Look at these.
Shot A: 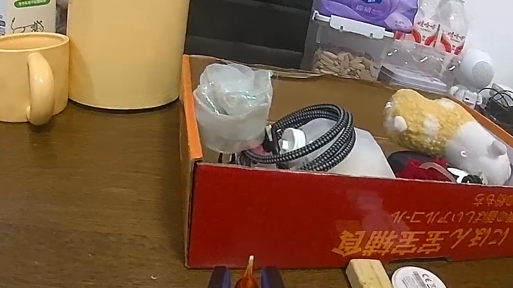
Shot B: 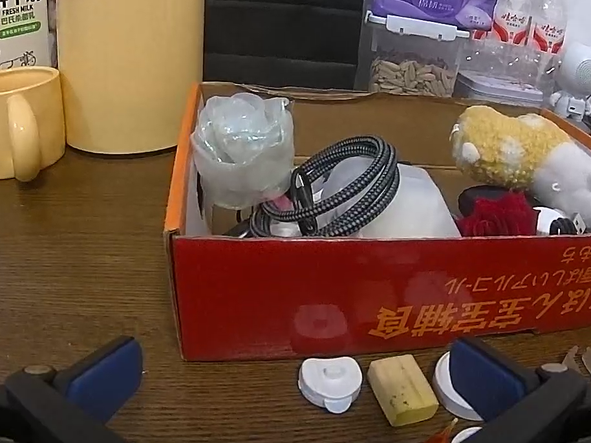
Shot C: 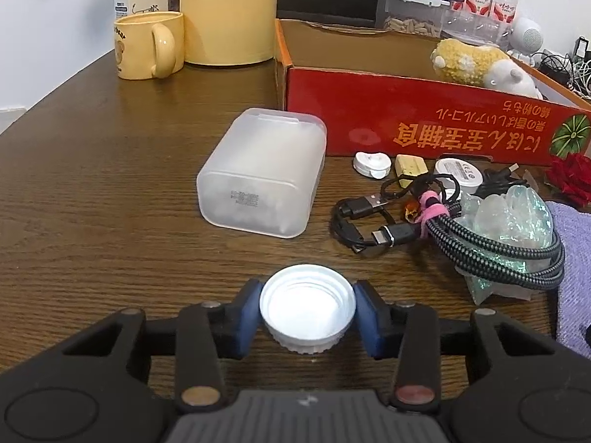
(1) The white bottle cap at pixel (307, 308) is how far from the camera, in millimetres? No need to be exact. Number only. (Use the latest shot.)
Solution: 141
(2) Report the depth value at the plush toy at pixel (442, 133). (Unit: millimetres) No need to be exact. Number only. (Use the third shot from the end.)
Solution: 343
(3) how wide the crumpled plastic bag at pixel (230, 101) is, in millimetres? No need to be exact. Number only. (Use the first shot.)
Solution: 51
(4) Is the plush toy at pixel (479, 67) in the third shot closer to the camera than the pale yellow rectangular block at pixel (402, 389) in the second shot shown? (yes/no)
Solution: no
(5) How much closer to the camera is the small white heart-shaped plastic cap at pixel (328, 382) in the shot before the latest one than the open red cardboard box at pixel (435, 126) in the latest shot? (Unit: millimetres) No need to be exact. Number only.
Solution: 78
